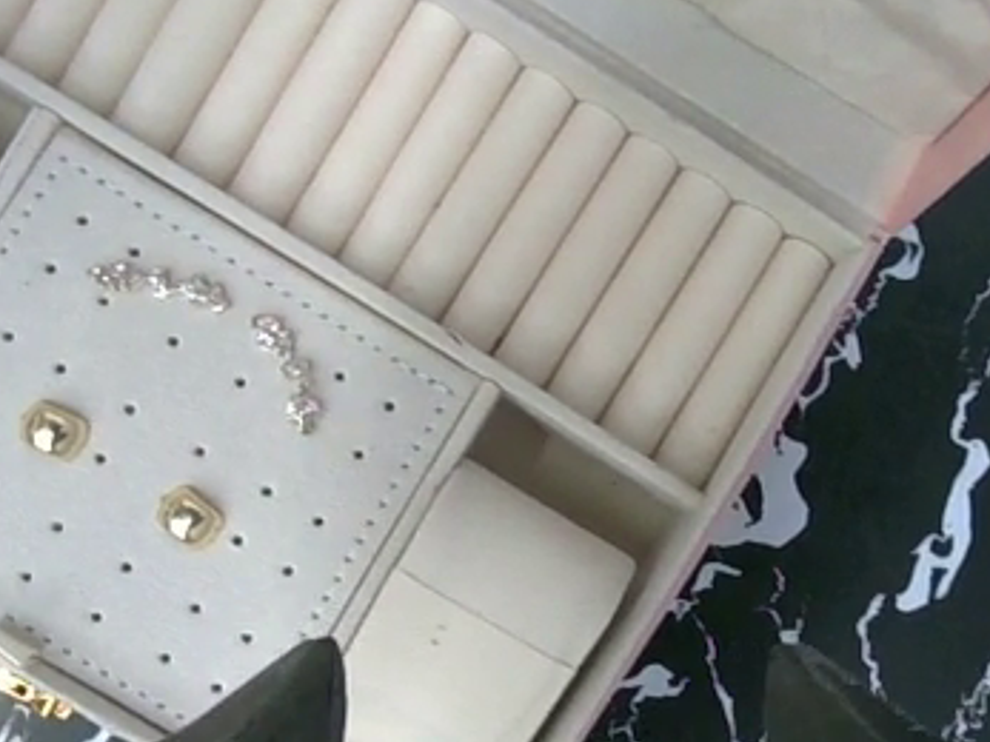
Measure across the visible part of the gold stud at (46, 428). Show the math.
True span: about 1.3 cm
Edges: (23, 419), (87, 444)
Span in pixels = sqrt((87 - 23)^2 + (444 - 419)^2) = 69 px
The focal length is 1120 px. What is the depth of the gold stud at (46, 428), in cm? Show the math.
Depth = focal length * true span / span in pixels = 1120 * 1.3 / 69 = 21.1 cm
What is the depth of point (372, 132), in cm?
24.0
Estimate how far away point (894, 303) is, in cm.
31.3
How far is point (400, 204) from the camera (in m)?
0.241
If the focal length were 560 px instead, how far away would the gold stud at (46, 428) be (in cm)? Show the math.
Depth = focal length * true span / span in pixels = 560 * 1.3 / 69 = 10.6 cm
